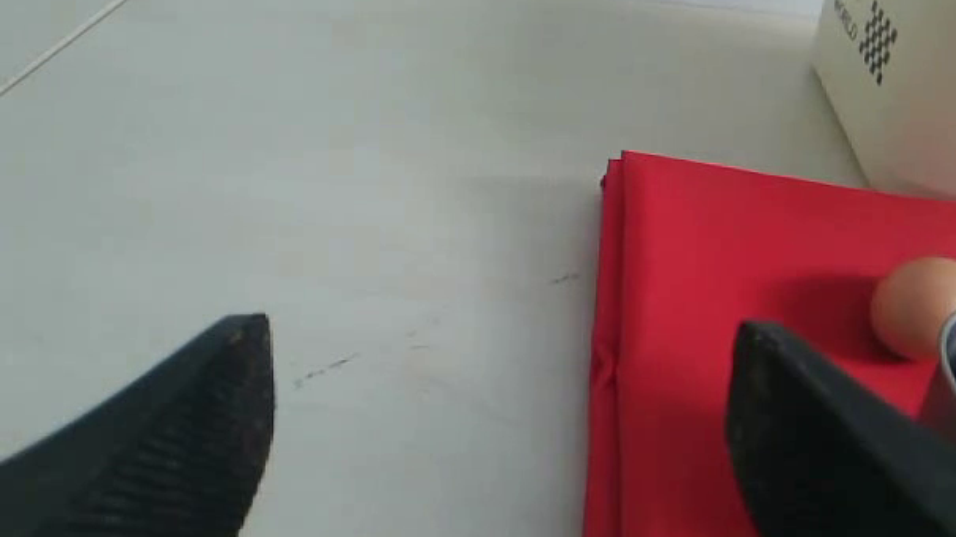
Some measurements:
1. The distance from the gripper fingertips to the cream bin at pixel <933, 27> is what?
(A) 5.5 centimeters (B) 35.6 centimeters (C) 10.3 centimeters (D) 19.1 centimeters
B
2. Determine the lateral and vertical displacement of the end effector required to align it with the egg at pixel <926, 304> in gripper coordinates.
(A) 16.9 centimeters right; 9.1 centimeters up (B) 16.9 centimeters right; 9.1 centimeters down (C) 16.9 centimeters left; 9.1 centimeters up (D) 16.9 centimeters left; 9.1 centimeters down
B
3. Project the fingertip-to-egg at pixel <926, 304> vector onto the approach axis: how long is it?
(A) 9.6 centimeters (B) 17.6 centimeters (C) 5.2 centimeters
B
